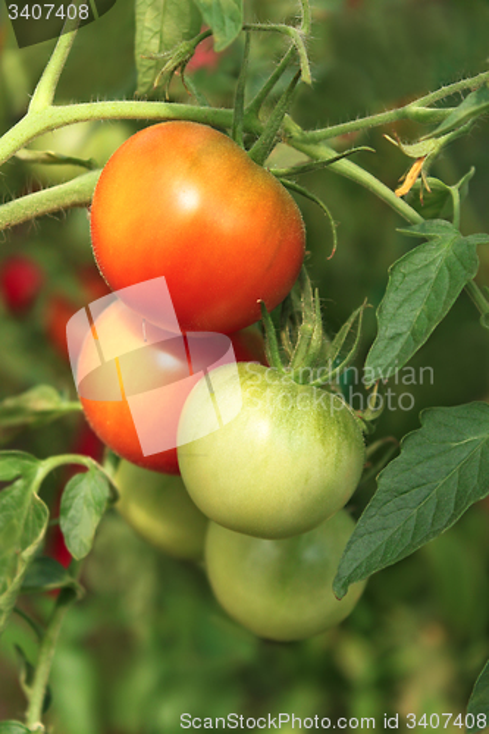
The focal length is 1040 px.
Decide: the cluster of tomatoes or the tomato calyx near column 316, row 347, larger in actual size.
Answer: cluster of tomatoes
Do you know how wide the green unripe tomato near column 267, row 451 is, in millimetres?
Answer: 61
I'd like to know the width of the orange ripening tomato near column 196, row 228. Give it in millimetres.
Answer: 71
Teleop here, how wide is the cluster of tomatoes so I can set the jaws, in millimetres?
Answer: 81
